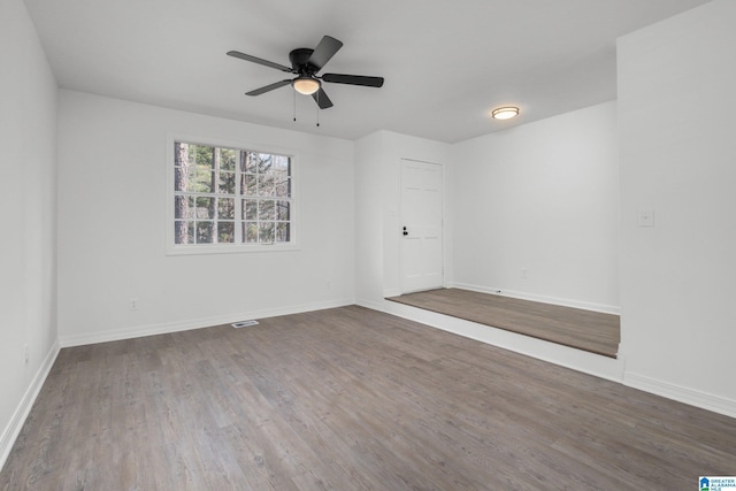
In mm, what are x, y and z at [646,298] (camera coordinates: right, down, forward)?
(2120, 402, 2533)

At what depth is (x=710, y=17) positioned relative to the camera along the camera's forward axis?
7.39ft

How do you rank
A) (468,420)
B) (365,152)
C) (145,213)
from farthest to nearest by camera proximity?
1. (365,152)
2. (145,213)
3. (468,420)

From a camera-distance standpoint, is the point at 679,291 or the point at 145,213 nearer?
the point at 679,291

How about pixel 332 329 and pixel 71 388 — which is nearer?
pixel 71 388

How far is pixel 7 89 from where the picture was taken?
1920 millimetres

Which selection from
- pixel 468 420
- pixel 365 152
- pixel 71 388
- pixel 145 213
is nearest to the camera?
pixel 468 420

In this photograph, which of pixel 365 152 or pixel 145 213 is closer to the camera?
pixel 145 213

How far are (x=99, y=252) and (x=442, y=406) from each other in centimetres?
388

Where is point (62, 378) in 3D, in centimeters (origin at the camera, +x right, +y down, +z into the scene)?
(-253, 111, 277)

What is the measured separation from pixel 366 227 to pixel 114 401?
3.76 metres

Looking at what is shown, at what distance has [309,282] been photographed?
519 centimetres

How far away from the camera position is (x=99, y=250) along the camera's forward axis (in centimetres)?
368

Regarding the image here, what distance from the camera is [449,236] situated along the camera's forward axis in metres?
6.01

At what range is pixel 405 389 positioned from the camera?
2.58 m

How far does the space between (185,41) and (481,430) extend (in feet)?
11.7

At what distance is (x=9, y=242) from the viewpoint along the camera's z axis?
197 cm

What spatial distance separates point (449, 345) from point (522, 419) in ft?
4.65

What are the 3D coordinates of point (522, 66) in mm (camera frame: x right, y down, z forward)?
(1433, -1662, 3086)

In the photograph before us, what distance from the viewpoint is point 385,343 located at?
12.0 ft

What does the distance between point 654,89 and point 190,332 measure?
5089 mm

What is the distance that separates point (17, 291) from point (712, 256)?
457 cm

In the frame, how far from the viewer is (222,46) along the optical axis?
2.74 meters
